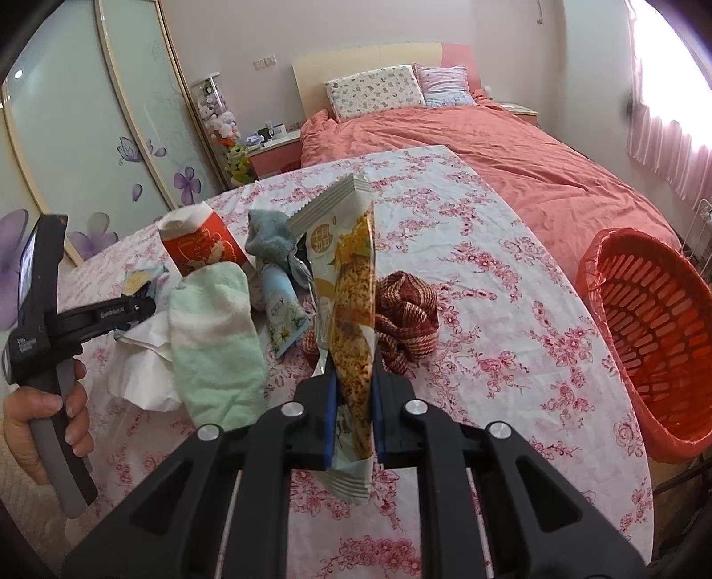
<question>Find which of pixel (x=212, y=130) and pixel (x=573, y=222) lies farther from the camera.</question>
<answer>Pixel (x=212, y=130).</answer>
<question>Is pixel (x=457, y=381) or pixel (x=244, y=141) the nearer one?</question>
<answer>Pixel (x=457, y=381).</answer>
<question>Tell me by how much pixel (x=151, y=157) is farther from the camera than pixel (x=195, y=283). Measure in millimetres.</question>
<answer>956mm.</answer>
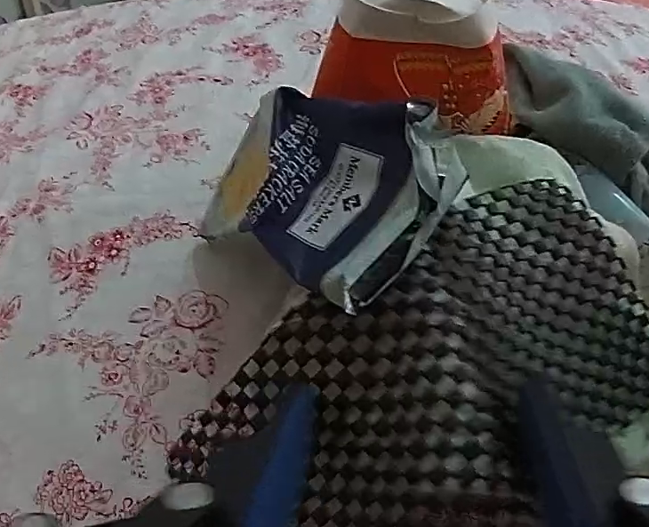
<question>Find which of pixel (x=457, y=491) and pixel (x=170, y=355) lies farther from the camera.</question>
<answer>Pixel (x=170, y=355).</answer>
<question>Is pixel (x=387, y=169) or pixel (x=508, y=119) the nearer one?</question>
<answer>Pixel (x=387, y=169).</answer>
